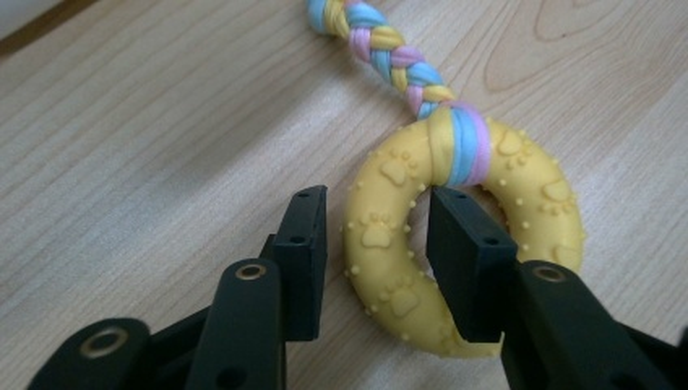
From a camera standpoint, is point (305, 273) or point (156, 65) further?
point (156, 65)

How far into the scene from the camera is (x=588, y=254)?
0.383 feet

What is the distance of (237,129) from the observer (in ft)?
0.387

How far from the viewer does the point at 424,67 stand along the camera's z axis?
10.8 centimetres

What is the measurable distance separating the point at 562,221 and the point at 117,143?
139mm

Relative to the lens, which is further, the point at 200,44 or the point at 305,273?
the point at 200,44

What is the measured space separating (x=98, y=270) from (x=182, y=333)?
66 mm

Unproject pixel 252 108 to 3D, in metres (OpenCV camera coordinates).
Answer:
(-0.031, -0.029, 0.120)

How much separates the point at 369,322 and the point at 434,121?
63 millimetres

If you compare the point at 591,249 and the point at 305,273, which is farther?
the point at 591,249

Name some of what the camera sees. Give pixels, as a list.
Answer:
- yellow rubber ring toy (382, 236)

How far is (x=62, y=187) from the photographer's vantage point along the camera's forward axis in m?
0.111

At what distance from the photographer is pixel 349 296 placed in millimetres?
110

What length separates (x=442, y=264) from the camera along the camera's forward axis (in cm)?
8.5

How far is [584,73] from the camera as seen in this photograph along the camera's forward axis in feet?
0.423

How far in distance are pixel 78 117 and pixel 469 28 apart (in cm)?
14.0

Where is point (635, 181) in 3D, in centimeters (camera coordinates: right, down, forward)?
(10.3, -0.5, 12.2)

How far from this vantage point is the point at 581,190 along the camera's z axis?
12.1 cm
